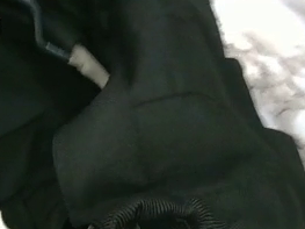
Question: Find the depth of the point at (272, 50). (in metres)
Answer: The camera is 0.518 metres from the point at (272, 50).

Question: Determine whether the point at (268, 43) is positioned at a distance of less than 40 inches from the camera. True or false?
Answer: true

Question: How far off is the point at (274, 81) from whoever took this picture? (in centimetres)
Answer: About 50.6 centimetres from the camera.

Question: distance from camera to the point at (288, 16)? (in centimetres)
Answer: About 53.2 centimetres from the camera.

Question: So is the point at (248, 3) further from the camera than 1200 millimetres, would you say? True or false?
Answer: false

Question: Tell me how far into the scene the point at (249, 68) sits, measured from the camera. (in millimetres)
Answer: I'd say 512 millimetres.

